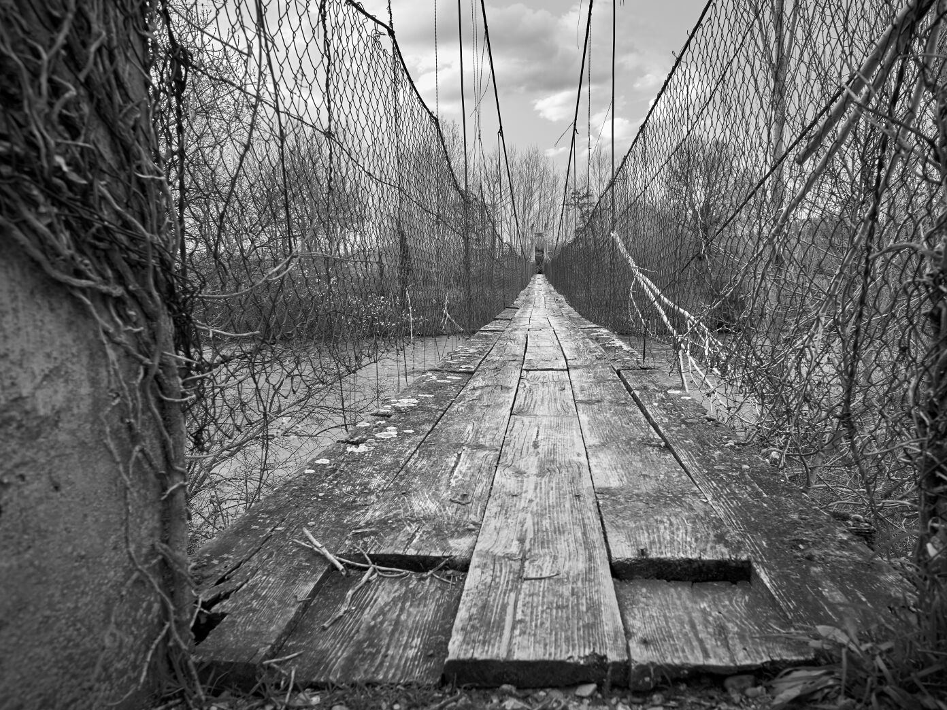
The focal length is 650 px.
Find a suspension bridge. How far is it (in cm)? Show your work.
Location: (533, 531)
Endpoints: (201, 553), (854, 536)
Size in the image = sqrt((854 - 201)^2 + (553 - 536)^2) = 653 px
Actual size: about 100.0 cm
Depth = focal length * actual size / size in the image = 650 * 100.0 / 653 = 99.5 cm
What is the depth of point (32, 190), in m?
0.575
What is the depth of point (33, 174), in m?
0.581
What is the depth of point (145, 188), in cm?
68.6
